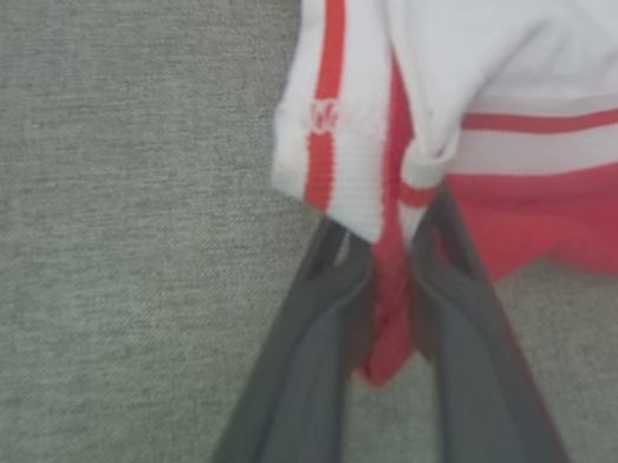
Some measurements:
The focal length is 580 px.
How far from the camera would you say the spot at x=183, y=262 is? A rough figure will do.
~0.15 m
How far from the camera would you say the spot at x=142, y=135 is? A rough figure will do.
~0.16 m
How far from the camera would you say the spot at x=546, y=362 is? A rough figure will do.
~0.15 m
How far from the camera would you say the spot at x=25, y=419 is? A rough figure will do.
~0.14 m
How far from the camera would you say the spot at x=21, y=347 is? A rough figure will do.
~0.15 m
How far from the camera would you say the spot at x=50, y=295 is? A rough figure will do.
~0.15 m
